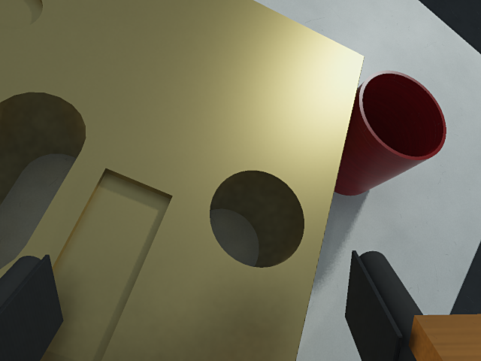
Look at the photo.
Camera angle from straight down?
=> about 27 degrees
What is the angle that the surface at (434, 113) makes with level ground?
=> about 90 degrees
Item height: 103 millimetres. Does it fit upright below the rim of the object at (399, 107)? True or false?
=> false
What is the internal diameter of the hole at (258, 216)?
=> about 39 millimetres
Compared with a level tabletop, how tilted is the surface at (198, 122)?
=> about 0 degrees
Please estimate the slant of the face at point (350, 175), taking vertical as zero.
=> about 2 degrees
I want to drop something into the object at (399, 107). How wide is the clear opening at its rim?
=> about 47 millimetres
